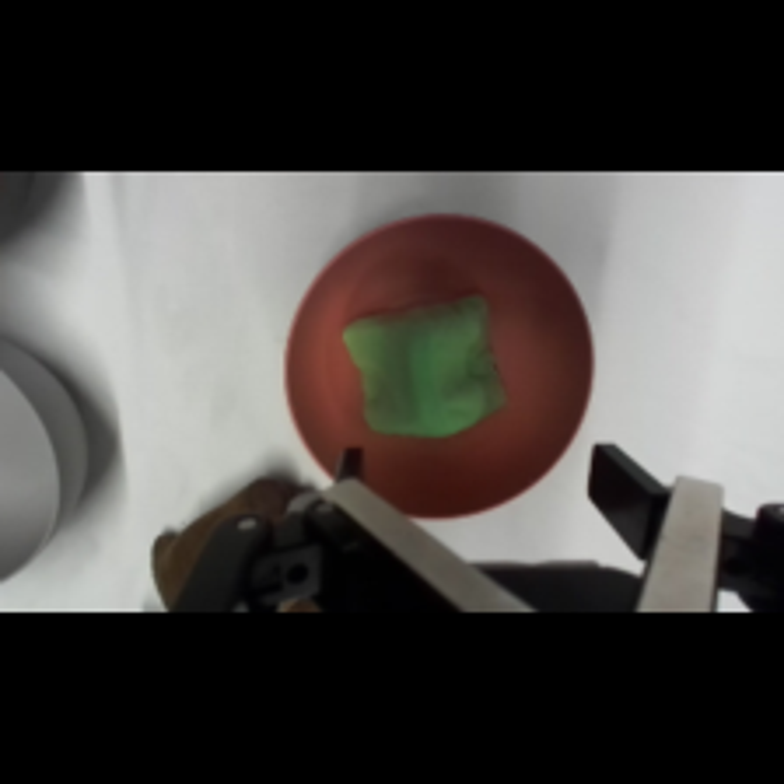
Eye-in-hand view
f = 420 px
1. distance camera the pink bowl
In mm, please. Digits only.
242
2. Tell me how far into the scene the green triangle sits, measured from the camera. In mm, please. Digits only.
247
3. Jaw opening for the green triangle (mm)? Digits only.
81
